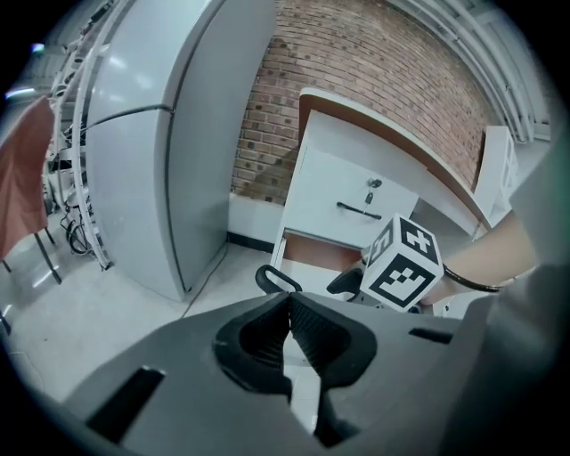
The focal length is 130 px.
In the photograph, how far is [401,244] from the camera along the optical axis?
101mm

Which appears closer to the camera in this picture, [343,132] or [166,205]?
[343,132]

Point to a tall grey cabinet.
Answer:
[161, 159]

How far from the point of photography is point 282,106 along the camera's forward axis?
626mm

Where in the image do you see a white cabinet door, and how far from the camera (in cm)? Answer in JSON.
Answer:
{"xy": [352, 200], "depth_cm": 28.3}

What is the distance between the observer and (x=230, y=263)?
785 mm

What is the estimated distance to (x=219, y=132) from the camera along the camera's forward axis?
45.8cm

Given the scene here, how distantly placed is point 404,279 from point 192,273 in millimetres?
732

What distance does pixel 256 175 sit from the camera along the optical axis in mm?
809

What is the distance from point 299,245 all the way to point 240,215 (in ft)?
2.049

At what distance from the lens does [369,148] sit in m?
0.252

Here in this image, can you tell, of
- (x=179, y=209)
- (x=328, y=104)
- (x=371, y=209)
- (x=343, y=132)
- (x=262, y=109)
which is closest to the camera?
(x=328, y=104)

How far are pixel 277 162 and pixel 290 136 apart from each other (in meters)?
0.174

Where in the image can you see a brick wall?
(355,79)

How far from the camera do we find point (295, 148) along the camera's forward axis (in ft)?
2.404

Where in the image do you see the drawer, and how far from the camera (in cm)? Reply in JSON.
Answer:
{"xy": [313, 253], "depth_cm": 41.2}

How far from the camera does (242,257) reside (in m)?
0.854

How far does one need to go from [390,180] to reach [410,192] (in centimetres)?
7.5

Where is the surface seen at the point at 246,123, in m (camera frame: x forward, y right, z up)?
(0.672, -0.242, 0.628)

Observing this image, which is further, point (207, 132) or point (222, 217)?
point (222, 217)

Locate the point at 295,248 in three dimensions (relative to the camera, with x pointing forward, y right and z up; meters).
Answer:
(0.403, 0.026, -0.060)
